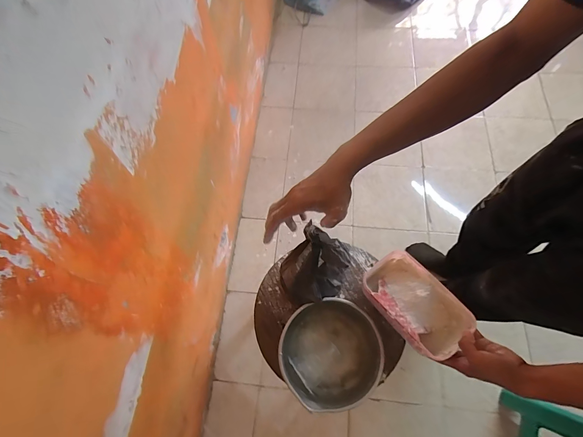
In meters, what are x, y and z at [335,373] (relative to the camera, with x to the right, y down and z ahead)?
(0.086, 0.301, 0.552)

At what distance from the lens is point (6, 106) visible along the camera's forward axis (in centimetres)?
26.0

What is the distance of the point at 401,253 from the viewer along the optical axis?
22.29 inches

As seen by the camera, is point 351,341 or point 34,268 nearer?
point 34,268

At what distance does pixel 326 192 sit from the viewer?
0.37 metres

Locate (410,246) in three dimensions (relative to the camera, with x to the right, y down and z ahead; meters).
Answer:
(0.469, 0.111, 1.121)

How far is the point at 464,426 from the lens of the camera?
2.895 ft

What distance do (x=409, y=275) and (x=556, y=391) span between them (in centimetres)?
25.2

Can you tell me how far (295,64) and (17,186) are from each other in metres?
1.55

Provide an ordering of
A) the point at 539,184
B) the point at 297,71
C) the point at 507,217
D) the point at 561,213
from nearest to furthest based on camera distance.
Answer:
the point at 561,213 → the point at 539,184 → the point at 507,217 → the point at 297,71

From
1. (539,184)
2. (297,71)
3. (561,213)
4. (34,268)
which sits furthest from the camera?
(297,71)

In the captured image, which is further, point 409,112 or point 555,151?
point 555,151

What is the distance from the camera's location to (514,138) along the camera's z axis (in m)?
1.28

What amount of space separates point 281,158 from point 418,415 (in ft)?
3.58

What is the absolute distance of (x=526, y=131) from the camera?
4.213 feet

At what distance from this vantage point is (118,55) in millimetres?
395

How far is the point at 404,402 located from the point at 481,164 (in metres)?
1.00

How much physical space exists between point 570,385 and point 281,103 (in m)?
1.39

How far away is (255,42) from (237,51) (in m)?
0.27

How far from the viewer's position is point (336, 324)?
596mm

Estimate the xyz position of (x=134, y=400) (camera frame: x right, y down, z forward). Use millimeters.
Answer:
(-283, 329, 513)

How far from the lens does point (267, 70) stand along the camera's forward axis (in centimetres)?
148.5

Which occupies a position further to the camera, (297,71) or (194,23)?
(297,71)
